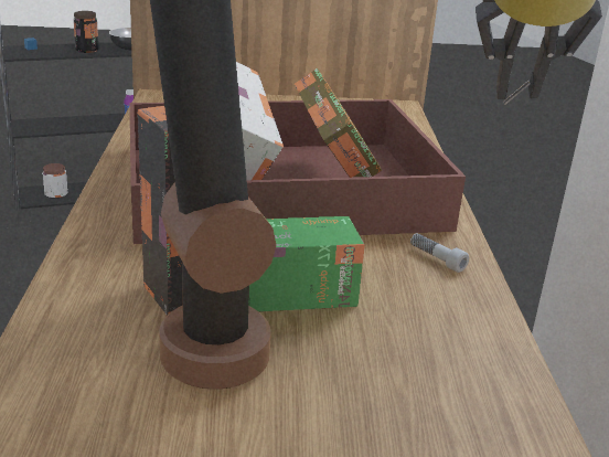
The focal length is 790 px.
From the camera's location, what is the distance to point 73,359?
71.2cm

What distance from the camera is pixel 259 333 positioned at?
2.323ft

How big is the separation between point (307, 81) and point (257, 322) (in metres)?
0.472

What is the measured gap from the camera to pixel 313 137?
1220 millimetres

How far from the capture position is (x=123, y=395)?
0.672 meters

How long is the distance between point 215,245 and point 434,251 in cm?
36.4

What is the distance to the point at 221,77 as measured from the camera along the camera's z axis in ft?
1.906

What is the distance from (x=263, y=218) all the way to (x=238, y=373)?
14.7 centimetres

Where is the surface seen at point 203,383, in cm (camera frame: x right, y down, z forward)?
(-8.8, 13.5, 68.1)

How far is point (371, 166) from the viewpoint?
39.00 inches

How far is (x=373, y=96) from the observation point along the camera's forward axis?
1.468 m

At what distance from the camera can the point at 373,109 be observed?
1219mm

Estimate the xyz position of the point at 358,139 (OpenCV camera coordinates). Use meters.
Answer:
(0.065, -0.109, 0.967)

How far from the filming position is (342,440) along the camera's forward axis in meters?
0.642

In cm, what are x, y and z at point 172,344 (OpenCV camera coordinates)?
(-11.6, 10.2, 68.4)

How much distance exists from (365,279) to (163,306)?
0.750ft

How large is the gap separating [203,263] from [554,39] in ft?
1.106
